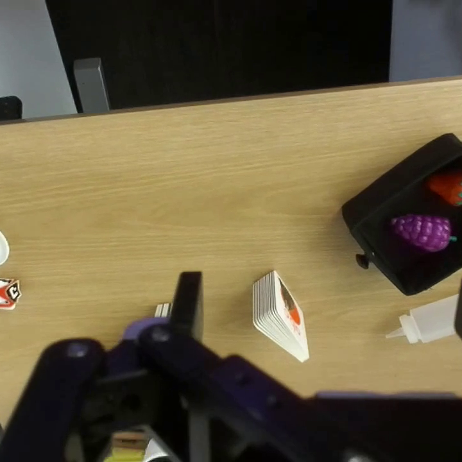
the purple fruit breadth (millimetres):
43
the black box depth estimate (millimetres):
543
